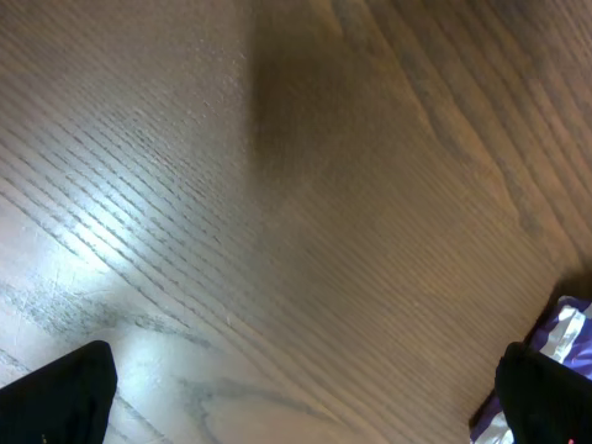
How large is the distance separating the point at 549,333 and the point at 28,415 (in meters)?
0.29

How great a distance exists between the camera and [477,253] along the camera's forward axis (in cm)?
25.7

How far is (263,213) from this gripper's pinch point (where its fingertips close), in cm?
14.0

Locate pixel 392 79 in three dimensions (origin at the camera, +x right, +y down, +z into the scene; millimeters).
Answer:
(53, -79, 219)

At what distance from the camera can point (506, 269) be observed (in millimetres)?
264

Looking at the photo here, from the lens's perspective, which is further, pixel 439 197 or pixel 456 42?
pixel 439 197

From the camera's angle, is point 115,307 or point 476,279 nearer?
point 115,307

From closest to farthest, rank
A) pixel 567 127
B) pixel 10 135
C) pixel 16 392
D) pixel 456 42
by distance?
pixel 16 392, pixel 10 135, pixel 456 42, pixel 567 127

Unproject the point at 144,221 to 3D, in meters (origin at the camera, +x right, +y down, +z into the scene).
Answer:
(-0.082, 0.000, 0.220)

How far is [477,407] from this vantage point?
293 millimetres

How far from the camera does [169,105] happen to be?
0.21 m

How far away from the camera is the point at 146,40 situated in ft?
0.64

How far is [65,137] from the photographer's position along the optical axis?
0.20 m

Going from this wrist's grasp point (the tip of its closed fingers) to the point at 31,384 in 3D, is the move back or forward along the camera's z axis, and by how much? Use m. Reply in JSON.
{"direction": "back", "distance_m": 0.024}

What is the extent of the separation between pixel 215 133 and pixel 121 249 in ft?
0.27

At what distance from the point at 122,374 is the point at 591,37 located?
344mm

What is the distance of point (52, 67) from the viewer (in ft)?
0.64

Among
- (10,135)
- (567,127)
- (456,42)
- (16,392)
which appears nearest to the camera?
(16,392)

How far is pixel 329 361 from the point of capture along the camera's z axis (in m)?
0.26

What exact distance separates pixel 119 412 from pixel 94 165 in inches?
6.06

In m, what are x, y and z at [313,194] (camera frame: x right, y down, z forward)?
(0.010, -0.016, 0.230)

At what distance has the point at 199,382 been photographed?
0.829 feet

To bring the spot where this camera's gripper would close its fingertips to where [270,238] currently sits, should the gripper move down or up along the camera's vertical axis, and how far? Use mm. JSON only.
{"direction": "up", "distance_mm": 24}

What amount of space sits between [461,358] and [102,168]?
0.26 metres

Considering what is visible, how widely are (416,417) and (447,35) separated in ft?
0.83

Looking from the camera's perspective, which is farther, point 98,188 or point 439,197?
point 439,197

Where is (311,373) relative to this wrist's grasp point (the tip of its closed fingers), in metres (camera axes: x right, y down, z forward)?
(0.009, 0.066, 0.168)
